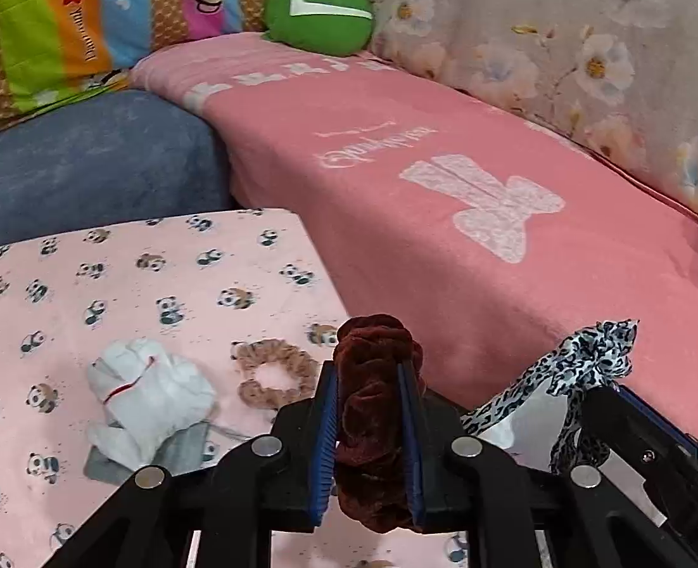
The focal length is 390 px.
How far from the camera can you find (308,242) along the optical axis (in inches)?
18.87

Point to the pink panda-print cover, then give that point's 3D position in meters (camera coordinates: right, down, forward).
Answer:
[45, 315], at (-0.322, 0.035, 0.320)

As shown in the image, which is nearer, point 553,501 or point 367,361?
point 553,501

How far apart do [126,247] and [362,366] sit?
15.75 inches

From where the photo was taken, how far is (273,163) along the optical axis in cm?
59.8

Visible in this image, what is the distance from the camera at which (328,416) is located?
3.69 inches

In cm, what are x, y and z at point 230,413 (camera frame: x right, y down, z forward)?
(-10.0, 10.7, 30.3)

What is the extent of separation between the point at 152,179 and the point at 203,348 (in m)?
0.453

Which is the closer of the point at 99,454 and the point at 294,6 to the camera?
the point at 99,454

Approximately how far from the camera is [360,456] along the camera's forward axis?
0.364ft

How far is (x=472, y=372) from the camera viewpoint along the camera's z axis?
1.621 feet

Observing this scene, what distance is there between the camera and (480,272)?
1.448ft

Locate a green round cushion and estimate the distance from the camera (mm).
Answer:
(321,11), 968 mm

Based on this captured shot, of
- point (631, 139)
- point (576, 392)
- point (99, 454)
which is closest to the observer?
point (576, 392)

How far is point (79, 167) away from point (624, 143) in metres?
1.183

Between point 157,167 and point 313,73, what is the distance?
44.0 centimetres

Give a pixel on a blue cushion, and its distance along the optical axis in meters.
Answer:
[64, 175], 0.517 meters

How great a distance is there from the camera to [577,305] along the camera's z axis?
1.370 feet

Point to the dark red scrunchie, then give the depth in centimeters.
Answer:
(376, 423), 11.6 centimeters

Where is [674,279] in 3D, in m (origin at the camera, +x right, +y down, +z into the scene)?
(0.551, -0.004, 0.493)

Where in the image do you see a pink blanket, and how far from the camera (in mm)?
[489,213], 518 mm

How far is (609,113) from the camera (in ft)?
2.405
